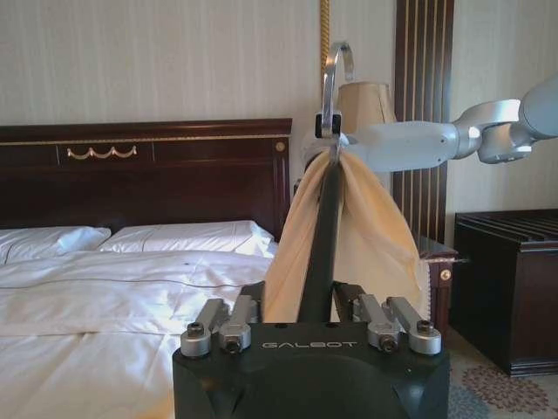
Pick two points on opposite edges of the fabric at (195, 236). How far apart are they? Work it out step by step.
True size ~ 72.4 cm
Edge pixels: (115, 234), (272, 239)
Size in the image = sqrt((272 - 115)**2 + (239 - 234)**2) = 157 px
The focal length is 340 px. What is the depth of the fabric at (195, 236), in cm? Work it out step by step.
Distance = focal length * true size / size in the image = 340 * 72.4 / 157 = 156.8 cm
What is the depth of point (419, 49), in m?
1.799
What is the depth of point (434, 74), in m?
1.826
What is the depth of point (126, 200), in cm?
179.8
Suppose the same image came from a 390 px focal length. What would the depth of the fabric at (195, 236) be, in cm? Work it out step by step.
Distance = focal length * true size / size in the image = 390 * 72.4 / 157 = 179.8 cm
